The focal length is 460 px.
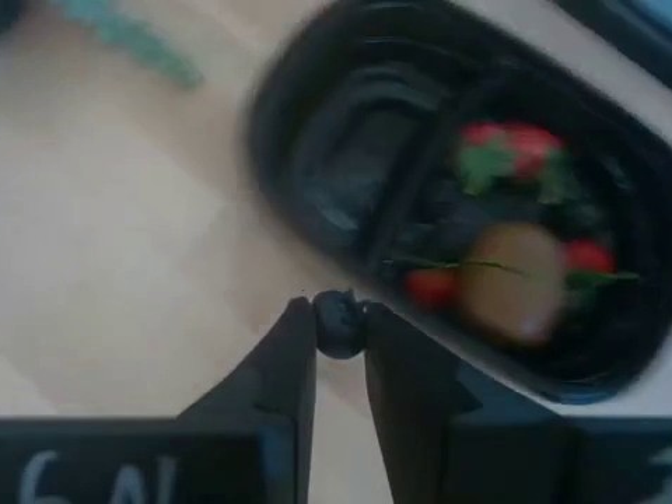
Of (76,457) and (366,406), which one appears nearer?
(76,457)

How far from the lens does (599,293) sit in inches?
9.45

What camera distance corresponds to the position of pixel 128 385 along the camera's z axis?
0.749 feet

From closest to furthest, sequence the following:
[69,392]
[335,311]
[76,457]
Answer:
[76,457] → [335,311] → [69,392]

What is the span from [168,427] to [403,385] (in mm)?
47

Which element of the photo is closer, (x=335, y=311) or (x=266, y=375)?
(x=266, y=375)

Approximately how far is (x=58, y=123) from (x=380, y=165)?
0.185 m

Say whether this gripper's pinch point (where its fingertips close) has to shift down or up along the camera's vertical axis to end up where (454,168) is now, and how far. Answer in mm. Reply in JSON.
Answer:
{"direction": "up", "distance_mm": 63}

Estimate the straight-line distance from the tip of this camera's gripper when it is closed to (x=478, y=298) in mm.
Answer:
136

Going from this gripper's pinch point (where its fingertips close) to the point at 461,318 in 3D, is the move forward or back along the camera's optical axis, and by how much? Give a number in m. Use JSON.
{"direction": "forward", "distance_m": 0.118}

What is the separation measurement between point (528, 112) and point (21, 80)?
0.288 m

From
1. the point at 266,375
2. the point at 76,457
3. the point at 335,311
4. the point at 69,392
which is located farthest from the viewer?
the point at 69,392

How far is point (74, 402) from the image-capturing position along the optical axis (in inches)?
8.76

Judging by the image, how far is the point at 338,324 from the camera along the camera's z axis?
3.77 inches

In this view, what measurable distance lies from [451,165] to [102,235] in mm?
192

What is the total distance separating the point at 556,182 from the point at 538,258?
5.5 centimetres

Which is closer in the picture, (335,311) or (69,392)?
(335,311)

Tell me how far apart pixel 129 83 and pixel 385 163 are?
157 mm

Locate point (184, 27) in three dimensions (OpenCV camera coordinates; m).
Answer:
(-0.092, -0.136, 0.267)

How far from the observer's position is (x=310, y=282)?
0.253 metres

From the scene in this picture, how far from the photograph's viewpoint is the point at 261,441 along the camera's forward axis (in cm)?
3.9

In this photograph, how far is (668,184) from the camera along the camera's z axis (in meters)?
0.252

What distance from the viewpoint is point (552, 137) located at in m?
0.262

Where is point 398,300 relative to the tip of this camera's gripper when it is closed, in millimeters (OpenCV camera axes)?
(27, 5, 114)

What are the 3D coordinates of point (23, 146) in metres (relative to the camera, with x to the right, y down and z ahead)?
(-0.174, -0.059, 0.240)

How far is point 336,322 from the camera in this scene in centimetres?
9.6

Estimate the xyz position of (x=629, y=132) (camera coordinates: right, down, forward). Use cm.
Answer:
(15.7, -6.4, 25.4)
